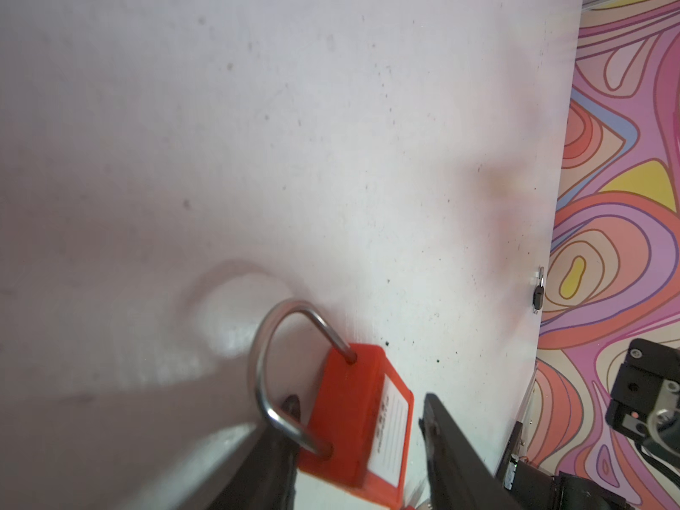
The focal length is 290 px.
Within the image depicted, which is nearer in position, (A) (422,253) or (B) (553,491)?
(A) (422,253)

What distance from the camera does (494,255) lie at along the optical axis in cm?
25.8

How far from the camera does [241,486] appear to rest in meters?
0.06

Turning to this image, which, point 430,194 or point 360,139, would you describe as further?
point 430,194

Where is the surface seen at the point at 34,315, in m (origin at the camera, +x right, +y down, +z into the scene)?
(-0.052, 0.010, 0.053)

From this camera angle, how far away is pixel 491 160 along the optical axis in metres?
0.22

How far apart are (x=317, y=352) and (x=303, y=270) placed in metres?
0.03

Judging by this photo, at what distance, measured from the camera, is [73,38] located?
1.98 inches

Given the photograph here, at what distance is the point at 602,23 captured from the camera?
0.50m

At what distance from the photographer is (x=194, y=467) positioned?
3.05 inches

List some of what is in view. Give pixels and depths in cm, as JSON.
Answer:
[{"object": "red padlock", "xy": [356, 420], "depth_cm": 9.2}]

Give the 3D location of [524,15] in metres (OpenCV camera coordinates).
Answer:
(0.159, -0.193, 0.231)

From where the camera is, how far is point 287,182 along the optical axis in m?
0.08

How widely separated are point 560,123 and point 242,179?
580 millimetres

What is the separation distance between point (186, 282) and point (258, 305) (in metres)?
0.02

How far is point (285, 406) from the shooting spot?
0.301 feet

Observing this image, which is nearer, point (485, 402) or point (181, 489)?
point (181, 489)

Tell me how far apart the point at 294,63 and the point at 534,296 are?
0.54 metres
